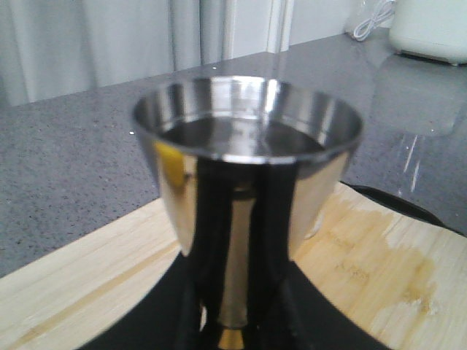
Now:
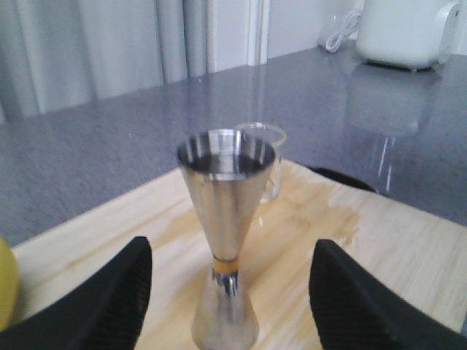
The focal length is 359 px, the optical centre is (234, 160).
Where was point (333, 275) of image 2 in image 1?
on the gripper
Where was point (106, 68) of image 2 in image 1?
[108, 52]
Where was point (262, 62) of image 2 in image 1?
[283, 49]
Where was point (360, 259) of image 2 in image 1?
[446, 341]
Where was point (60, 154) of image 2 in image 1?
[45, 155]
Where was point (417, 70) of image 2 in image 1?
[458, 64]
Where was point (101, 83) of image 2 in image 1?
[102, 69]
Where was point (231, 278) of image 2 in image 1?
out of view
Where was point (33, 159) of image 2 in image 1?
[11, 161]
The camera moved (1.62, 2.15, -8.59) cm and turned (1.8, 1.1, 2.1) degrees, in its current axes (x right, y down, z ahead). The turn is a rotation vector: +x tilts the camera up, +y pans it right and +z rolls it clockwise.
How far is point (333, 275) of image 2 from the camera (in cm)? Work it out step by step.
Match in image 1: it moves with the camera, so can't triangulate
Depth by eye: about 9.4 cm
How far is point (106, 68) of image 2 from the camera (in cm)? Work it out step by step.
Match in image 1: (108, 52)
Lens distortion: small
With the camera's turn undone = (108, 52) rotated by (-1.8, -1.1, -2.1) degrees = (98, 68)
Shift in x = 98 - 106 = -8 px, too small to triangulate
Depth by eye: about 65.3 cm
